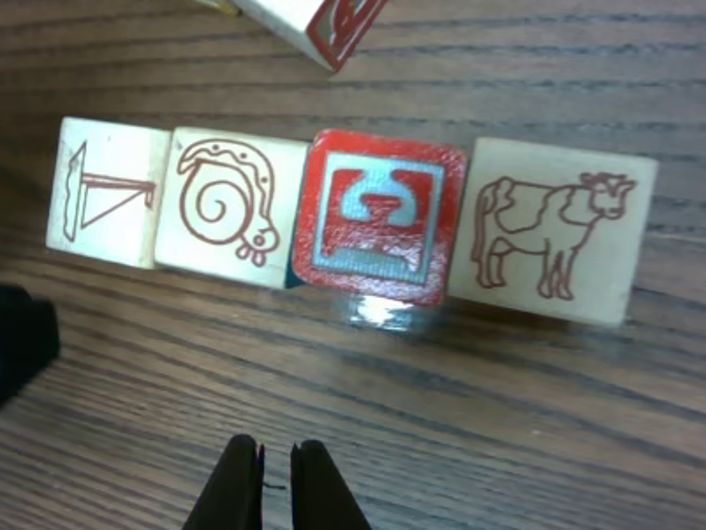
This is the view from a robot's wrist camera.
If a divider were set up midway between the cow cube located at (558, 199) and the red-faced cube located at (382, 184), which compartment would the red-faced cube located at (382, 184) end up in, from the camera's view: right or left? Left.
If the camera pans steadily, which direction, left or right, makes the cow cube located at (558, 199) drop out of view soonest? Left.
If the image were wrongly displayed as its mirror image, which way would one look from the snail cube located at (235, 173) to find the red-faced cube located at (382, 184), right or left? Left.
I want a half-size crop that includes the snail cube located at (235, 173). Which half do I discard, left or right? Right.
